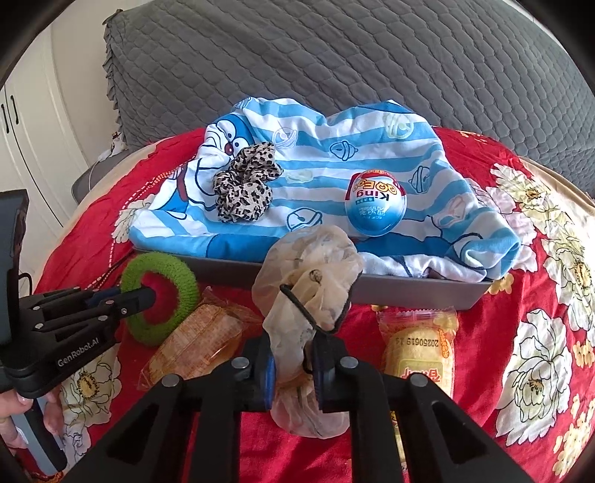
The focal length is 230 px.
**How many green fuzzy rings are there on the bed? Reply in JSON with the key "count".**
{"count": 1}

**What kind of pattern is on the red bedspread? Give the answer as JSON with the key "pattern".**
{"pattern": "floral"}

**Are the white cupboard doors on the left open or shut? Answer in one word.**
Shut

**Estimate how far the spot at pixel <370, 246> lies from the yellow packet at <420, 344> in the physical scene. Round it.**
4 inches

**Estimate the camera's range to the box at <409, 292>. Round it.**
5 inches

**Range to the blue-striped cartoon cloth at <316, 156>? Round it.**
11 inches

